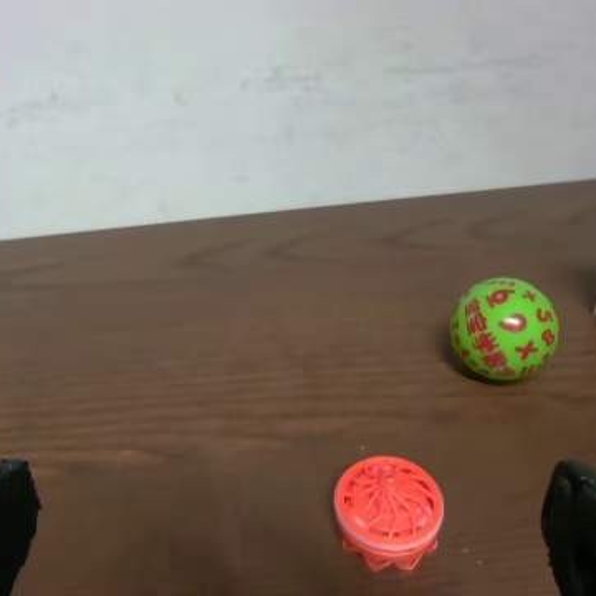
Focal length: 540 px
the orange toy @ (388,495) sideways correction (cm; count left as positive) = -5.3
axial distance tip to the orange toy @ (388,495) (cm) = 12.0
